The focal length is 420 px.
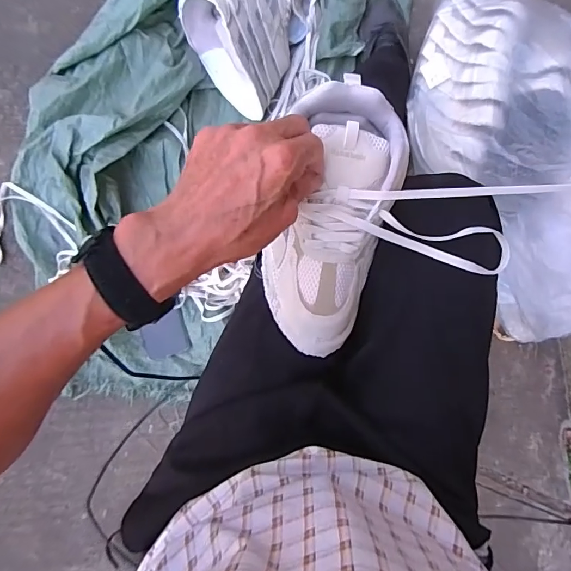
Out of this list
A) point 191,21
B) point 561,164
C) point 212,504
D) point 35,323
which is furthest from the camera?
point 191,21

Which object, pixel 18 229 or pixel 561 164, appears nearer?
pixel 561 164

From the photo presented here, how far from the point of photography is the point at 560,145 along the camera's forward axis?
56.5cm

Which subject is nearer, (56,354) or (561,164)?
(56,354)

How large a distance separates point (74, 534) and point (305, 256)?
72.6cm

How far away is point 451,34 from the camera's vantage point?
0.642 meters

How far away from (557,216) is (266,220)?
1.604 ft

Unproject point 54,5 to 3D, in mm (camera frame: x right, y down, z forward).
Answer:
(-442, -555, 828)

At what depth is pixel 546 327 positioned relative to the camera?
573mm

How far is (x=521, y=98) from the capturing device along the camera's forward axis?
56.4 cm

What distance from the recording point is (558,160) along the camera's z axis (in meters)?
0.553

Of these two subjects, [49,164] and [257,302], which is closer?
[257,302]

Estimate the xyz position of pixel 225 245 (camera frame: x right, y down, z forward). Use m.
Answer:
(-0.036, -0.029, 0.280)

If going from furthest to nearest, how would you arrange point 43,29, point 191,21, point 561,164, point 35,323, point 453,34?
point 43,29, point 191,21, point 453,34, point 561,164, point 35,323

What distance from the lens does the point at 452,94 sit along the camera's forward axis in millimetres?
629

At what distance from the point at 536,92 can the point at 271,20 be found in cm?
46.5

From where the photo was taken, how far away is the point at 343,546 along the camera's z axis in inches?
10.62

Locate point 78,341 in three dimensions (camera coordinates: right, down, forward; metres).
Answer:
(-0.117, 0.029, 0.274)

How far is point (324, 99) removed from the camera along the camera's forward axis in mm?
354

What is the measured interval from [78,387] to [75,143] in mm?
415

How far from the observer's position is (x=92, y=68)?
78.3 cm

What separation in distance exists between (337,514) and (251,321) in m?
0.185

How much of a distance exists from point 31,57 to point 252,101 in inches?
17.02
